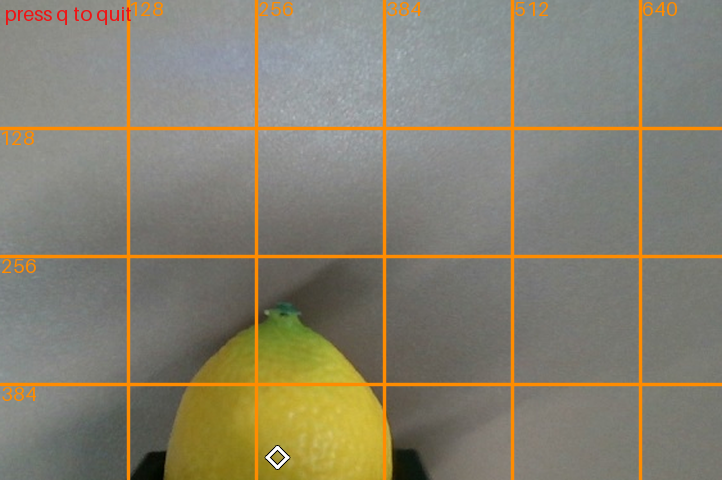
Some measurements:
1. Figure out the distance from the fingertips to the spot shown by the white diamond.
5.4 centimeters
